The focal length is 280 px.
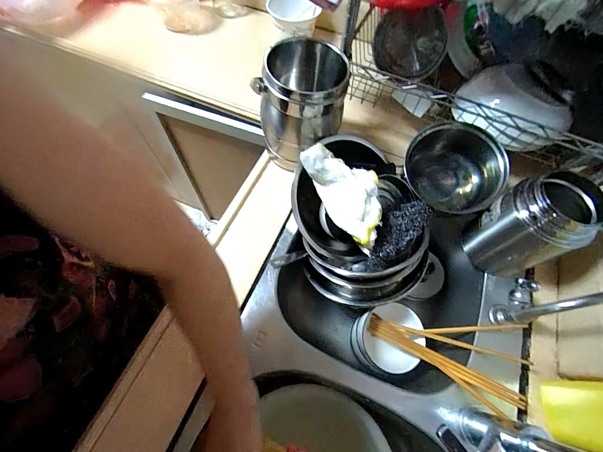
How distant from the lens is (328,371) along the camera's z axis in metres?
0.410

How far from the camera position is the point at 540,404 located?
395mm

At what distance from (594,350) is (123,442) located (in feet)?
2.071

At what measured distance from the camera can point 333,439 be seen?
18.34 inches

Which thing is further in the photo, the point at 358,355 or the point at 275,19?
the point at 275,19

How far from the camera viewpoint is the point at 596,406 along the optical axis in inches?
13.87

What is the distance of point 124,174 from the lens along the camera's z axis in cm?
22.2

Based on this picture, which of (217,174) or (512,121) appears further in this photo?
(217,174)

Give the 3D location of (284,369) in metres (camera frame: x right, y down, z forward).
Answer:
(-0.025, 0.206, 0.406)

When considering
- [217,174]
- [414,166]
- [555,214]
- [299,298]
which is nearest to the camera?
[555,214]

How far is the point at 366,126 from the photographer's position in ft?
2.021

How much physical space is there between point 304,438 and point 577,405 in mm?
388

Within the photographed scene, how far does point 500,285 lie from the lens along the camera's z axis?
18.32 inches

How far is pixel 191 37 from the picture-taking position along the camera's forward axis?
740 mm

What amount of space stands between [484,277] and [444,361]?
160 mm

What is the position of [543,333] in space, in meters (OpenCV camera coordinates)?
(0.373, 0.165, 0.433)

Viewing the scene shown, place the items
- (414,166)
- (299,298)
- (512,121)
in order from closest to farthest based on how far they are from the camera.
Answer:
(512,121)
(414,166)
(299,298)

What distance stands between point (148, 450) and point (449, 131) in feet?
2.165

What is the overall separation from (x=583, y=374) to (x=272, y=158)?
1.899 ft

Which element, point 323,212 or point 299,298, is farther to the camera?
point 299,298

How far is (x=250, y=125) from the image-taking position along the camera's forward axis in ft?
2.112

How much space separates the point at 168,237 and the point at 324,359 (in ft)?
0.954

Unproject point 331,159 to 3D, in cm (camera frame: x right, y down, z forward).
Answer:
(4.7, -10.4, 44.2)
